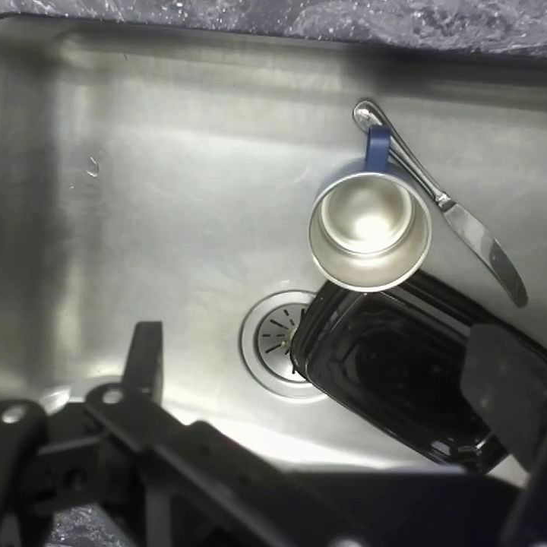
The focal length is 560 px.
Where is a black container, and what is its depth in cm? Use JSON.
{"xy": [378, 340], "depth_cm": 48.4}
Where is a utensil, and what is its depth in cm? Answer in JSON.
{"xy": [466, 225], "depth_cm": 47.7}
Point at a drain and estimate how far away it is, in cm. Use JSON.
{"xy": [270, 324], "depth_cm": 55.2}
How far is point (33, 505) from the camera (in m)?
0.108
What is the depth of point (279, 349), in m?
0.558
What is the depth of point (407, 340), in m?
0.476
